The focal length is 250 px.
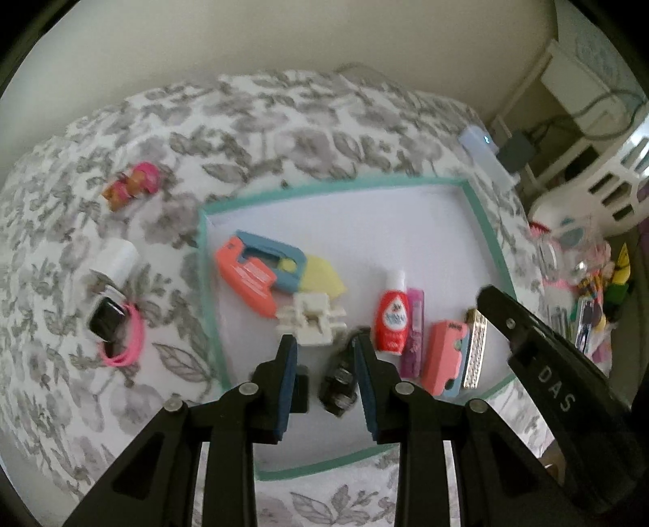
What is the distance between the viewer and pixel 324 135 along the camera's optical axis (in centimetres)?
27.0

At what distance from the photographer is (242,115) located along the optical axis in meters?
0.27

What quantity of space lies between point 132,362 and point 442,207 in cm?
36.8

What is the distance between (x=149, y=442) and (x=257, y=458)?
16.2 cm

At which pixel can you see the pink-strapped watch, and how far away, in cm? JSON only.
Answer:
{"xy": [112, 328], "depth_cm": 16.1}

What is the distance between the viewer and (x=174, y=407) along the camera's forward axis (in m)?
0.06

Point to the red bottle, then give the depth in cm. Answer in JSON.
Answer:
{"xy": [392, 318], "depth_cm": 19.6}

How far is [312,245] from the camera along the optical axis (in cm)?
22.6

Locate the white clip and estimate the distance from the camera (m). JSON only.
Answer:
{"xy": [310, 320], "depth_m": 0.166}

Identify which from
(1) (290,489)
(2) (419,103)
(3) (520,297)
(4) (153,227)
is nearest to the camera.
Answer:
(1) (290,489)

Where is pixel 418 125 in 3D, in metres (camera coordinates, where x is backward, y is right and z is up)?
(-0.304, 0.144, 0.230)

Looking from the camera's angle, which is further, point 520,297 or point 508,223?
point 508,223

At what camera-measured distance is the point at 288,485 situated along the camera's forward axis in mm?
164

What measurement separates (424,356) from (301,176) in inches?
8.53

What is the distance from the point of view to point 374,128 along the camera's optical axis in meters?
0.29

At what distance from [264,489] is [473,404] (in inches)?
8.04

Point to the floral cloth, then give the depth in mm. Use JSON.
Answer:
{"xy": [284, 134], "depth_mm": 263}

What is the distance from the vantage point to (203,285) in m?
0.18

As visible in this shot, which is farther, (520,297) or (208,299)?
(520,297)

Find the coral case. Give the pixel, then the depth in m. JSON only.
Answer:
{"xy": [444, 367], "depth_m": 0.189}

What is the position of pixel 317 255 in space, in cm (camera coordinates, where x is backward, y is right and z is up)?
(-22.4, -0.5, 2.1)

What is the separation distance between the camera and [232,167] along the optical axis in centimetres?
24.2

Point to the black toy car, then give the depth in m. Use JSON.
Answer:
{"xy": [340, 381], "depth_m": 0.170}
